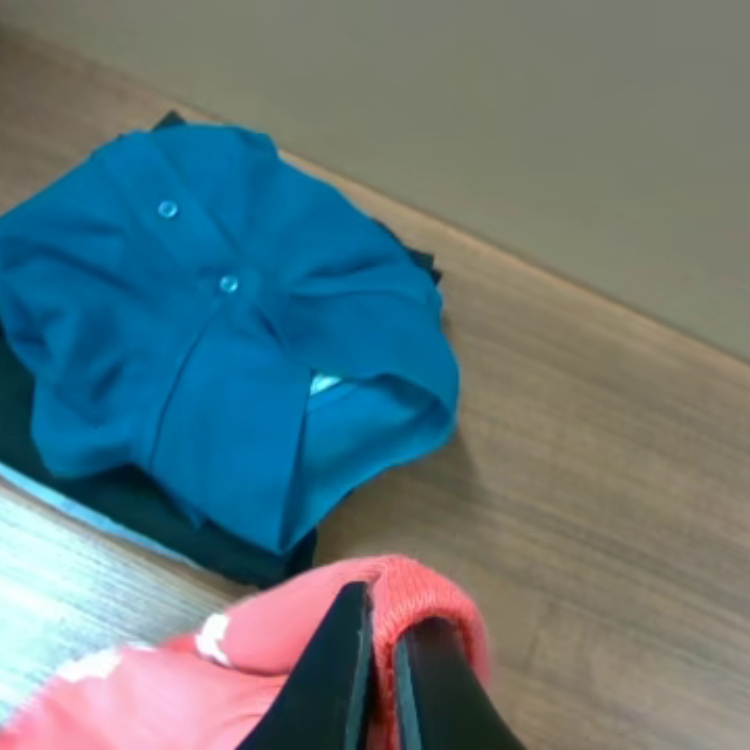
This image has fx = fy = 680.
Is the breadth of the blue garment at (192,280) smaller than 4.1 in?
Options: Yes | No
No
